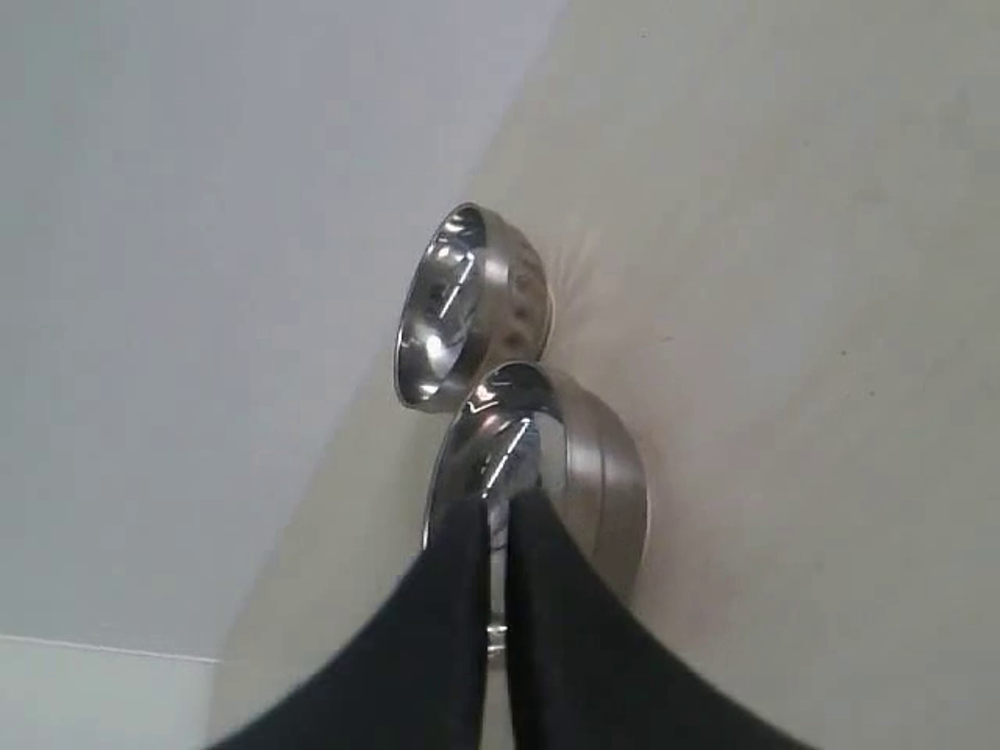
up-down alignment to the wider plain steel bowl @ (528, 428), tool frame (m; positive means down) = 0.101
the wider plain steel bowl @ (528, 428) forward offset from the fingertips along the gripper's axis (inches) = 9.5
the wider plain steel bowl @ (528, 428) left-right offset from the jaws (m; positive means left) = -0.019
